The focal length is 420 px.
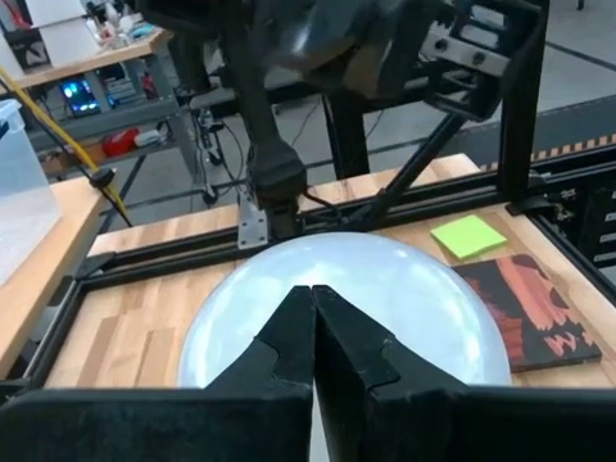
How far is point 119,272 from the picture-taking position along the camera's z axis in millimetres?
638

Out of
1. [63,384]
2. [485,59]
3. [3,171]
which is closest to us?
[485,59]

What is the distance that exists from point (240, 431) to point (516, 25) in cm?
25.0

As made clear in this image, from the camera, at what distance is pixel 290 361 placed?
65 mm

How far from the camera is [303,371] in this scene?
6.3 centimetres

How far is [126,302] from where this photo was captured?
0.601 m

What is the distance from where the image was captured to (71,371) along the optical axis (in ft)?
1.673

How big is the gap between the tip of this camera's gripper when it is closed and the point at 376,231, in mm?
510

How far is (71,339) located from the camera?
556 mm

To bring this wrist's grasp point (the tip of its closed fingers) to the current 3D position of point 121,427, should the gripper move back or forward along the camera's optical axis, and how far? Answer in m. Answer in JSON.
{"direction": "back", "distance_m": 0.076}

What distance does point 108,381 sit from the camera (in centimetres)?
49.0

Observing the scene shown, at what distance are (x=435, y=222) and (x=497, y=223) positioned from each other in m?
0.079

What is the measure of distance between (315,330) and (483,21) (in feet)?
0.686

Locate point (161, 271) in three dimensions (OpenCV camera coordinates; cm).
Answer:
(-22.8, 6.3, 62.9)

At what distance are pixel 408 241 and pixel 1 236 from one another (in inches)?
27.29

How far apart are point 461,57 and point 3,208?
0.787 m

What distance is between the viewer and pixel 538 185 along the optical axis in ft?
1.949

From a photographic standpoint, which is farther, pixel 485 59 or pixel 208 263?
pixel 208 263

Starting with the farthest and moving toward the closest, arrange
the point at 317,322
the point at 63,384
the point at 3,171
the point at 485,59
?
1. the point at 3,171
2. the point at 63,384
3. the point at 485,59
4. the point at 317,322

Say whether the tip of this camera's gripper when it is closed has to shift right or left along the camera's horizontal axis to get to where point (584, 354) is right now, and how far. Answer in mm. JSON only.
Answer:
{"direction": "right", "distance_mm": 254}

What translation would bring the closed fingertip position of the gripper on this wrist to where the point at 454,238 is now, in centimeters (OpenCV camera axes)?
(19.3, -1.0, 45.9)

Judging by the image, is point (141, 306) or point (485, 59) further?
point (141, 306)

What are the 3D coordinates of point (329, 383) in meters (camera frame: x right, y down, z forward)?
(0.004, 0.031, 0.084)

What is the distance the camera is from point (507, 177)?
0.594m

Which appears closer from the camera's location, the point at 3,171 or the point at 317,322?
the point at 317,322

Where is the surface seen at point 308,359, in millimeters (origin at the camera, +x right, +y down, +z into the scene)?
(0, 21, 67)
